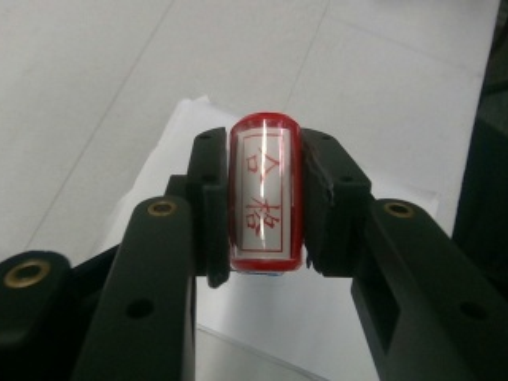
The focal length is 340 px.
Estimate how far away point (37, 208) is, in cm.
17.4
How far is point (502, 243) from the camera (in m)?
0.296
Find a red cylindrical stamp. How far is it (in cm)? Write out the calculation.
Position in the image: (264, 162)
Edges: (265, 113), (265, 270)
Span in the image = 270 - 113 = 157 px
Actual span ≈ 4.8 cm
Depth = focal length · actual span / span in the image = 340 · 4.8 / 157 = 10.4 cm
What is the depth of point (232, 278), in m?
0.165
